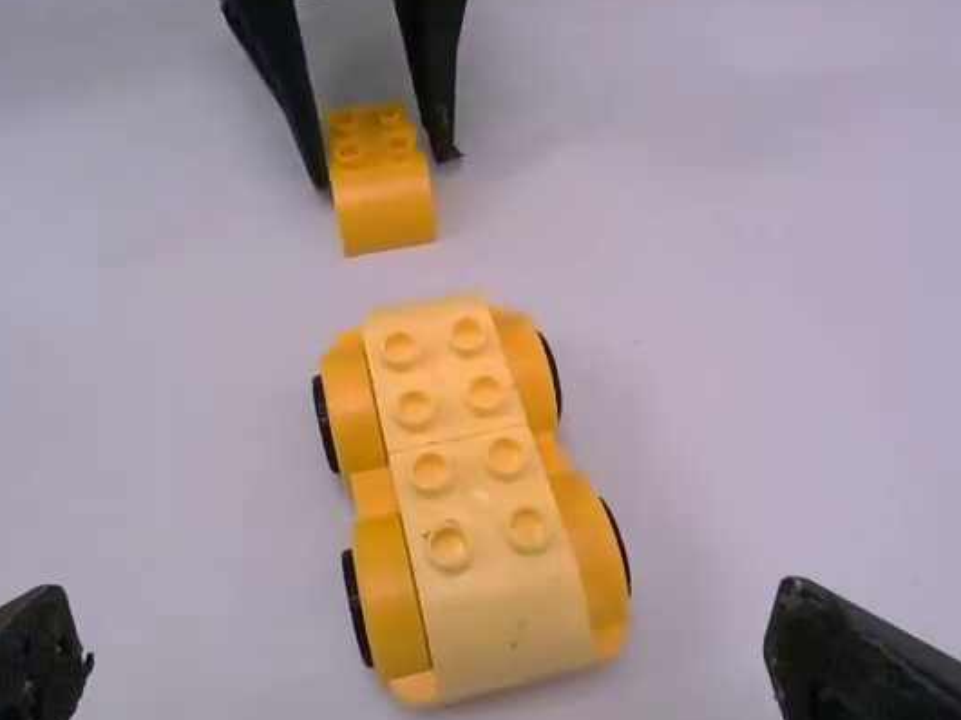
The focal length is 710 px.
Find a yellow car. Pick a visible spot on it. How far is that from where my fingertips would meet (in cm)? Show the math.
Where the fingertips would meet: pixel (423, 623), depth ≈ 9.5 cm
Yellow car: pixel (462, 502), depth ≈ 14.5 cm
Forward = object depth - fingertip depth = 14.5 - 9.5 = 5.0 cm
Right of the fingertips ≈ 0.8 cm
Down from the fingertips ≈ -0.6 cm
Straight-line distance = √(forward² + right² + down²) = √(5.0² + 0.8² + (-0.6)²) = 5.1 cm
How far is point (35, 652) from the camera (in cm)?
8.6
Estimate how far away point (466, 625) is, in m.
0.137
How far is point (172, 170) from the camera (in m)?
0.262
